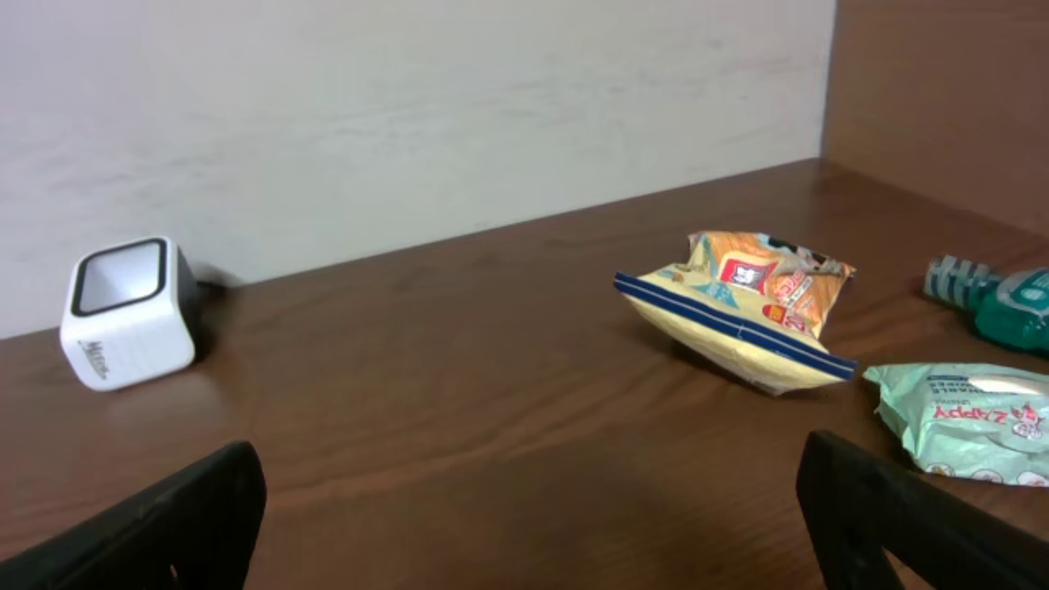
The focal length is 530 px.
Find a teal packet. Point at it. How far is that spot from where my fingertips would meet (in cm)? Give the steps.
Where the fingertips would meet: pixel (518, 488), depth ≈ 9.5 cm
Teal packet: pixel (962, 412), depth ≈ 26.6 cm
Ahead = object depth - fingertip depth = 26.6 - 9.5 = 17.1 cm
Right of the fingertips ≈ 22.4 cm
Down from the fingertips ≈ 2.5 cm
Total distance = √(ahead² + right² + down²) = √(17.1² + 22.4² + 2.5²) = 28.3 cm
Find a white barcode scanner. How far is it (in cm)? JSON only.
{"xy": [128, 333], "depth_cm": 43.1}
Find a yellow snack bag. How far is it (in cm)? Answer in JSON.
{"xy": [741, 304], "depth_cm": 33.8}
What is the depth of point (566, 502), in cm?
29.3
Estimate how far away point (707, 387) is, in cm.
35.6
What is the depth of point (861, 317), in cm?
39.9
